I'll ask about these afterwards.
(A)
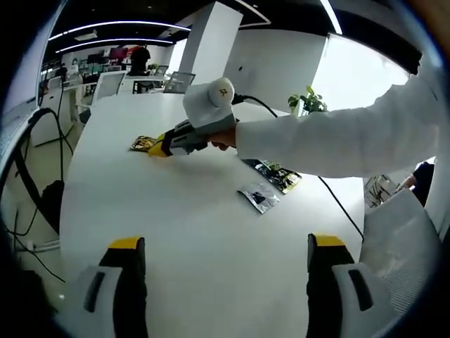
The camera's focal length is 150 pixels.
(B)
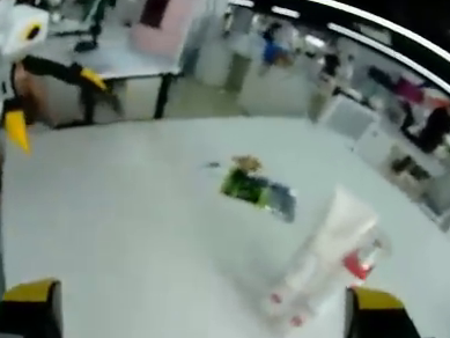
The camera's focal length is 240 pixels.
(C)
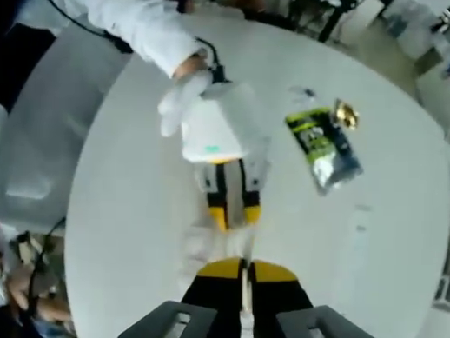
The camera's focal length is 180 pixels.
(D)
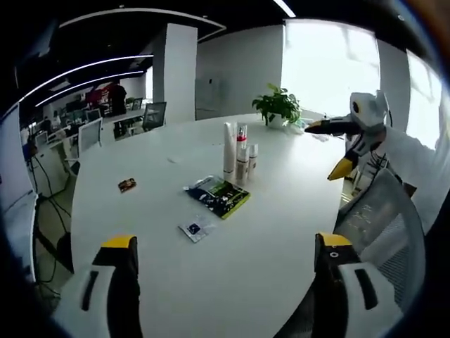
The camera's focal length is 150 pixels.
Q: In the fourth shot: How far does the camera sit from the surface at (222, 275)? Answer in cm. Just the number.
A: 21.2
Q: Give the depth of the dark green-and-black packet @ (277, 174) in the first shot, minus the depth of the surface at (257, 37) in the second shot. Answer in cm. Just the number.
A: -260.2
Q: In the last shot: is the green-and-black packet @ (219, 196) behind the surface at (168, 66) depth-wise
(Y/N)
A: N
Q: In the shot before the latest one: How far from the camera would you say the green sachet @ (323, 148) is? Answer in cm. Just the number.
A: 31.3
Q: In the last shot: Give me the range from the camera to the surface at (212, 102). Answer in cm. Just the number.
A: 332.0
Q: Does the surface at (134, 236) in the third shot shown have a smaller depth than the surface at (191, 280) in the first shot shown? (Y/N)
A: N
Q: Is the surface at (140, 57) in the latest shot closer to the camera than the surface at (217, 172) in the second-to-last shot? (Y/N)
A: N
